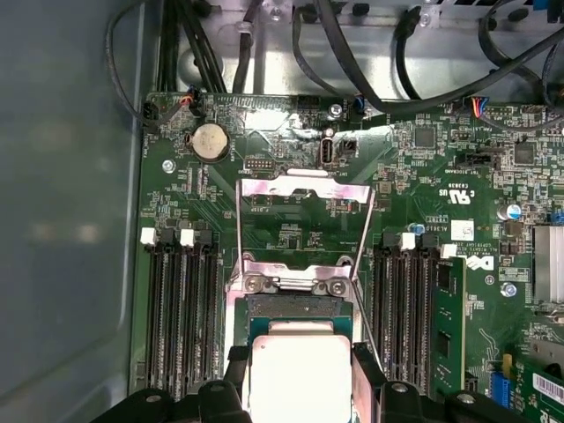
Query: Is point x=269, y=380 nearer the camera than point x=281, y=296, or is it the reverse?
Result: Point x=269, y=380.
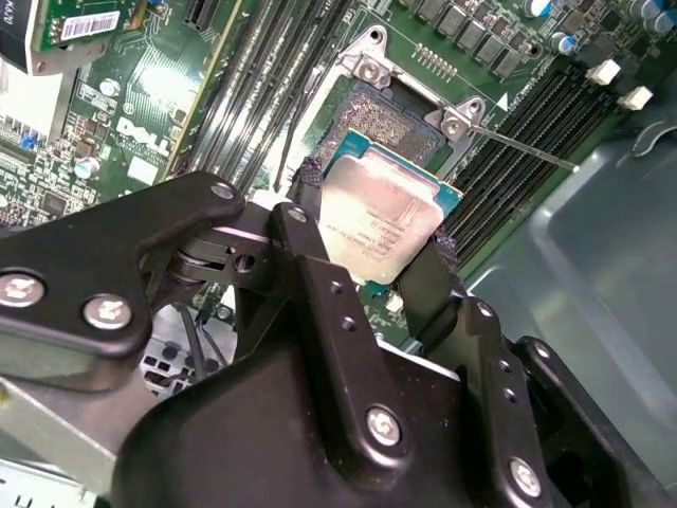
Query: Is point x=578, y=342 nearer the camera than point x=193, y=331, or is it the reverse?
Result: Point x=578, y=342.
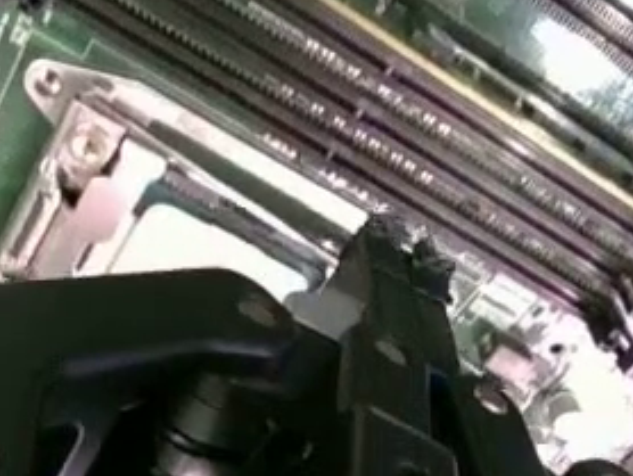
Query: Is point x=146, y=458 nearer the camera than point x=351, y=474, or is it the reverse?
Result: Point x=351, y=474.
